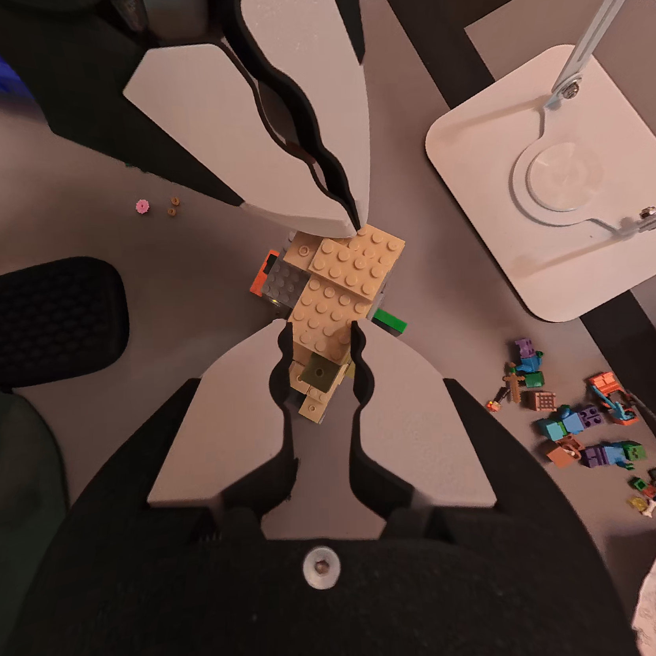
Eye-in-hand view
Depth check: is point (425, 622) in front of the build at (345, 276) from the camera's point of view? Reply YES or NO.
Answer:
YES
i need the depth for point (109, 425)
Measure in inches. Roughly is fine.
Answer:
Depth: 13 inches.
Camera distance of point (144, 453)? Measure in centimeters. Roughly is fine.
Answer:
Roughly 7 centimeters.
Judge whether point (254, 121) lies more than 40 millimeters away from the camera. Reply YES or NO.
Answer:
YES
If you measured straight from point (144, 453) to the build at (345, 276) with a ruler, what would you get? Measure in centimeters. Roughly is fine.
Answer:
I get 10 centimeters.
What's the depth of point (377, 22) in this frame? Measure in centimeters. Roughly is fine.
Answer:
34 centimeters from the camera.
